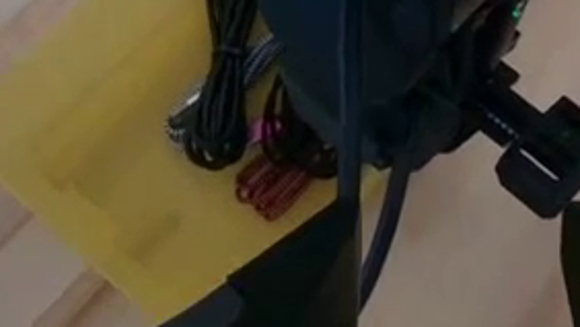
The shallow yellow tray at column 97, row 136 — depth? I'd say 41.9cm.
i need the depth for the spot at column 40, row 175 Roughly 41.6cm.
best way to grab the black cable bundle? Grip it around the tied middle.
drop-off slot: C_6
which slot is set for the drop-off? C_6
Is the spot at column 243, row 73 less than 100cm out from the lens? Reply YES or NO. YES
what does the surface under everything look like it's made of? It looks like light-coloured wood.
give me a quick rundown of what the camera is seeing A yellow tray sits on a light wood-look surface, with bundled cables in it, including a black one and a reddish one. Dark gripper or robot parts cover much of the right side and the bottom of the view.
